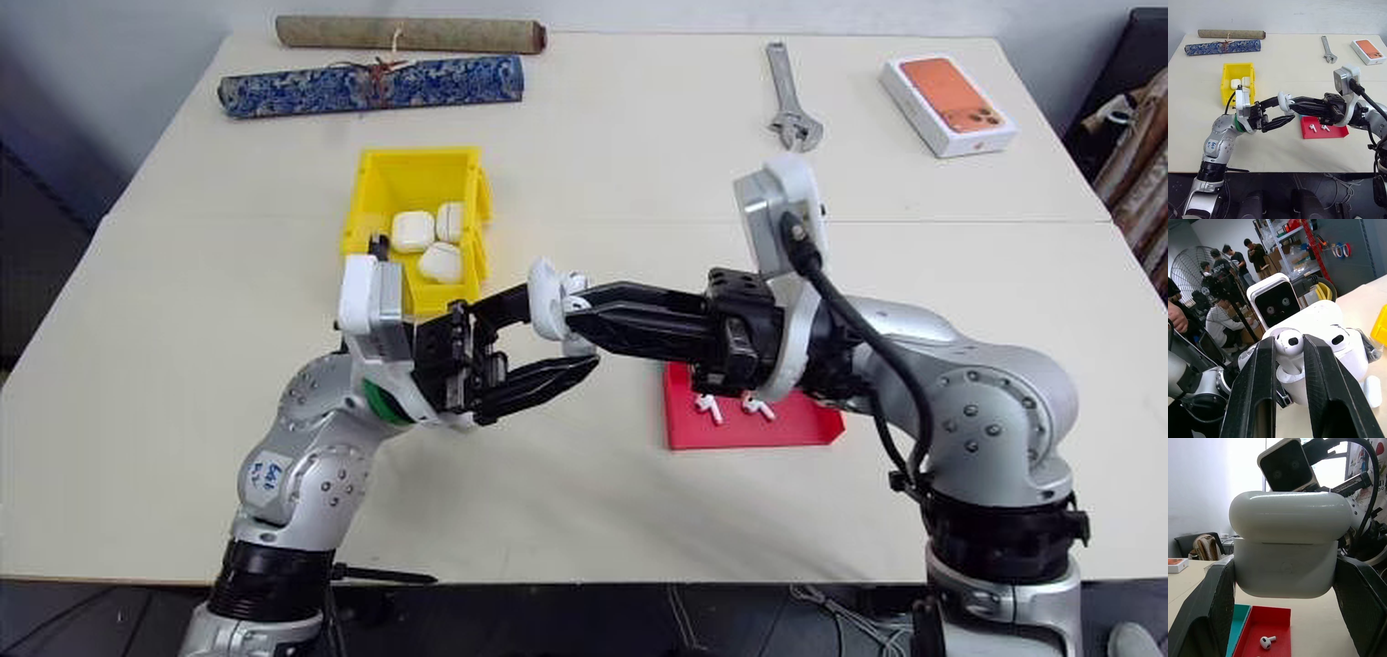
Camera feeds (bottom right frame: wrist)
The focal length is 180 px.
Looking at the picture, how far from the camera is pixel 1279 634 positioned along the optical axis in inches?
12.51

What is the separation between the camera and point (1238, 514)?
0.237 ft

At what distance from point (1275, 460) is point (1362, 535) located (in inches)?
6.75

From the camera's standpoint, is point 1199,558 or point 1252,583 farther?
point 1199,558

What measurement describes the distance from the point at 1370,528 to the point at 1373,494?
0.263 feet

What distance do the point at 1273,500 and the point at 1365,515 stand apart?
0.649 feet

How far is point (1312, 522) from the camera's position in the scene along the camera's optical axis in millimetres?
73

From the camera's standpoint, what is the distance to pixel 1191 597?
0.062m

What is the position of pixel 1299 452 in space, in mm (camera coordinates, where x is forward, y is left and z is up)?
(164, -19, 86)

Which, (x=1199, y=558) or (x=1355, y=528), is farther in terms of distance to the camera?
(x=1199, y=558)

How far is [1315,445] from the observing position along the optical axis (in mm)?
168

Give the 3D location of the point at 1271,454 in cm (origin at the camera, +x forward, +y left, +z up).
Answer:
(16.4, 0.6, 8.6)

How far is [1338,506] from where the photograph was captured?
7.4 cm

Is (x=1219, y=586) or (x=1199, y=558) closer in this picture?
(x=1219, y=586)

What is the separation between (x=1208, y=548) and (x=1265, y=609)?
906mm

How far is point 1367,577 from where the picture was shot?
7.2 centimetres

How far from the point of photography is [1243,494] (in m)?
0.074

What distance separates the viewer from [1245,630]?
0.943ft

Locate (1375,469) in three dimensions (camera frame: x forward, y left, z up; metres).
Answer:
(0.174, -0.092, 0.073)

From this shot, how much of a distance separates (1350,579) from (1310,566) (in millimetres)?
19

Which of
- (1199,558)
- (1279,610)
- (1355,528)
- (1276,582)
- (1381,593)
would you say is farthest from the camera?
(1199,558)

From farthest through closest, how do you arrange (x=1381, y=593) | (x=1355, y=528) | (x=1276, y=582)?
(x=1355, y=528), (x=1276, y=582), (x=1381, y=593)
